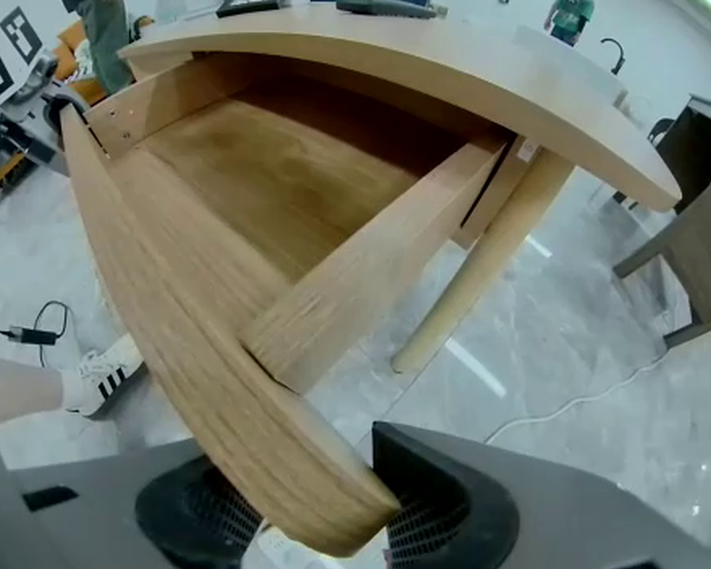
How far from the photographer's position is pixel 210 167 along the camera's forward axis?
17.0 centimetres

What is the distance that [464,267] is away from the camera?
0.236m

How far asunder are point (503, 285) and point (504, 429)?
1.127 feet

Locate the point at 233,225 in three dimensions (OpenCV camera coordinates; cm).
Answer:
(-7.9, -4.0, 14.6)

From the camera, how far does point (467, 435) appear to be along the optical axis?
0.412 m

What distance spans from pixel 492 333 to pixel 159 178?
631 millimetres

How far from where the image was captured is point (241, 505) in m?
0.068

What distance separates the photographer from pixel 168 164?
0.553 feet

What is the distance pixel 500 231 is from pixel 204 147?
26.7 centimetres

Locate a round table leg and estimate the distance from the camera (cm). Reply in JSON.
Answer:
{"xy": [479, 273], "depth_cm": 22.5}

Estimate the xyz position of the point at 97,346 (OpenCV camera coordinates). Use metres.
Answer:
(-0.621, 0.140, 0.385)

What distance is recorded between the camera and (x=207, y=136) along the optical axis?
19.2cm

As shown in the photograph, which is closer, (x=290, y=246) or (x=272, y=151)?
(x=290, y=246)

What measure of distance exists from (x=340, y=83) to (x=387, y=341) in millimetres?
435

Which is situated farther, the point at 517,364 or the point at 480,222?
the point at 517,364

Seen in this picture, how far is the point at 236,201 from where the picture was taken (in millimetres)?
154

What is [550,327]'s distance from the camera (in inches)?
21.70

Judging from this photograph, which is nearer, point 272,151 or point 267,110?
point 272,151
